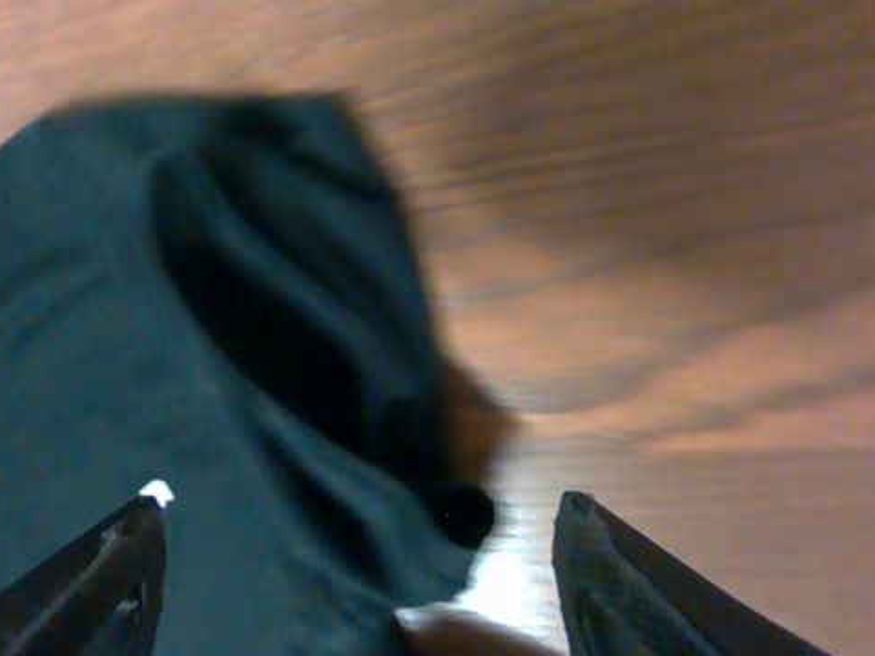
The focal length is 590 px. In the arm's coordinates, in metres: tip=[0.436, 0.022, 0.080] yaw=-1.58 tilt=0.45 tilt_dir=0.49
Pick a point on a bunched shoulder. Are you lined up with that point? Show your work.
Bunched shoulder: pixel (307, 312)
Where the gripper would land: (423, 427)
Gap right in the image ≈ -0.037 m
Gap up in the image ≈ 0.036 m
Image right, in the arm's axes = (cos(yaw), sin(yaw)) = (cos(-1.58), sin(-1.58)) = (-0.009, -1.000)
Image up, in the arm's axes = (-sin(yaw), cos(yaw)) = (1.000, -0.009)
Move = gap right × image right + gap up × image up = -0.037 × (-0.009, -1.000) + 0.036 × (1.000, -0.009) = (0.036, 0.037) m
New position = tip + move = (0.436, 0.022) + (0.036, 0.037) = (0.472, 0.059) m
Distance to move = √(0.036² + 0.037²) = 0.052 m
Lined up (within 0.02 m)? 0.052 ≥ 0.02, so no
